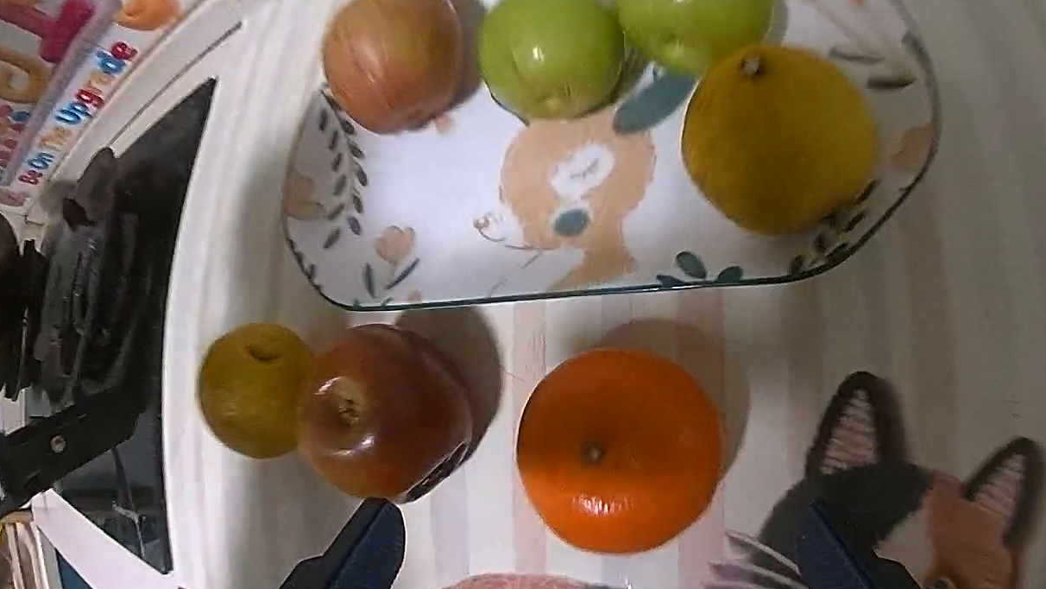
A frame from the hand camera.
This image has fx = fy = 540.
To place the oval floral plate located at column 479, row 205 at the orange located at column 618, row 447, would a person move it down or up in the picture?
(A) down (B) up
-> A
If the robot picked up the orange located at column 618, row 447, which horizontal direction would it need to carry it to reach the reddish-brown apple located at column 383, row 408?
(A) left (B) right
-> A
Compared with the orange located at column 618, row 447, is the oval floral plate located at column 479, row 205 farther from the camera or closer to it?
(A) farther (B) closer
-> A
